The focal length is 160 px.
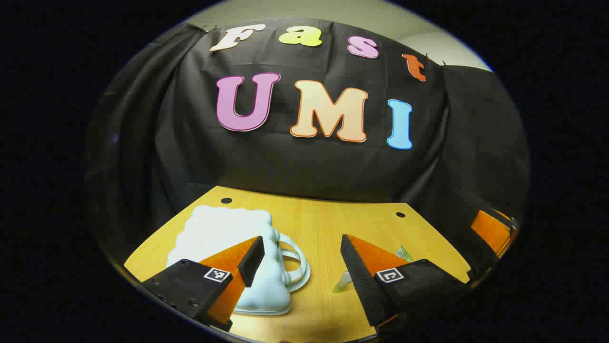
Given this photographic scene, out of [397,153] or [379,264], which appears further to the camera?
[397,153]

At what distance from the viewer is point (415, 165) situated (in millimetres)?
678

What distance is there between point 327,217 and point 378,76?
2.581 feet

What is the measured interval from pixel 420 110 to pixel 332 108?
0.52m

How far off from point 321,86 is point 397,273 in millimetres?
696

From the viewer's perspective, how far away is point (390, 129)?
24.57 inches

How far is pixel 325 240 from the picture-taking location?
441mm

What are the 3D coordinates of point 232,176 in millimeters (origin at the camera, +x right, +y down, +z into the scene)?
(-347, 14, 679)

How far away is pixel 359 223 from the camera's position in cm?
55.2

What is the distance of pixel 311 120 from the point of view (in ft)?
1.99

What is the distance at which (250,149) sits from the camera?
0.64 m

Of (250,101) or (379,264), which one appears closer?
(379,264)

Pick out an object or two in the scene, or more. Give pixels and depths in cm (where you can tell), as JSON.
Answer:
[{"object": "pale skin care tube", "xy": [344, 282]}, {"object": "small pale cloud-shaped suitcase", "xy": [228, 234]}, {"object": "wooden table", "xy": [314, 224], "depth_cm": 52.8}]

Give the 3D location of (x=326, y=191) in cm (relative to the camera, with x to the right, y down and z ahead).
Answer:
(10.5, 10.0, 72.1)

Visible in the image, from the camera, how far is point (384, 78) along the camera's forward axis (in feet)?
1.75

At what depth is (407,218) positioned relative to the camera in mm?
601

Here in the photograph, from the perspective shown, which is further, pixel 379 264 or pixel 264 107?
pixel 264 107

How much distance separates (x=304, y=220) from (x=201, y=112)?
0.71 metres
